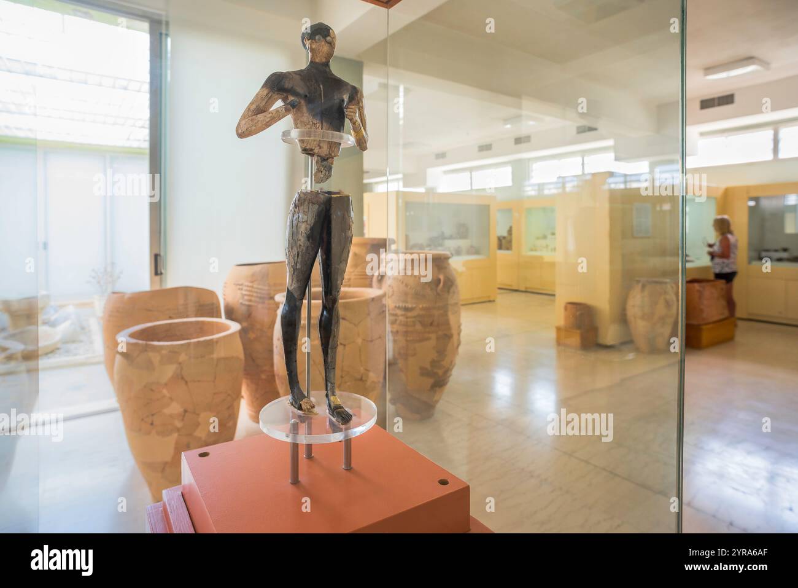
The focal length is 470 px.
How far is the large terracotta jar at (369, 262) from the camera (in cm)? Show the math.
Endpoints: (374, 237), (363, 287)
True size: about 30.1 cm
Size in the image = sqrt((374 - 363)^2 + (287 - 237)^2) = 51 px
Distance = focal length * true size / size in the image = 470 * 30.1 / 51 = 277.4 cm
